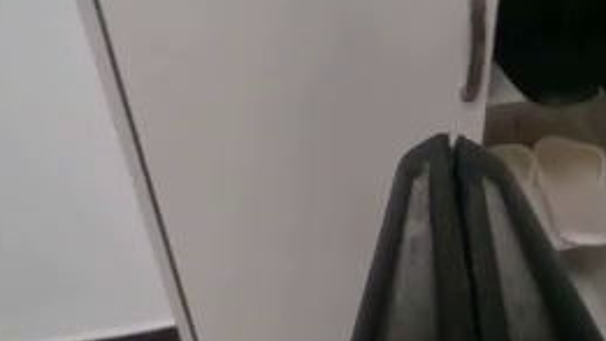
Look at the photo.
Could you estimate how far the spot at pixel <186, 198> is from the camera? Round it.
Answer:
The spot at pixel <186, 198> sits about 60 cm away.
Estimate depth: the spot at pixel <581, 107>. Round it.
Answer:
Close to 101 cm.
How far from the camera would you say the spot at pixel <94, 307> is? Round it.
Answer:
It's about 114 cm away.
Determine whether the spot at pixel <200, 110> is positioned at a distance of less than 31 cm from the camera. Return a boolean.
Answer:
false
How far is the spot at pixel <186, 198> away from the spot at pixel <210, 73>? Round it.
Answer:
roughly 12 cm
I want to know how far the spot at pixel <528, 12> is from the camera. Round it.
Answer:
The spot at pixel <528, 12> sits about 76 cm away.
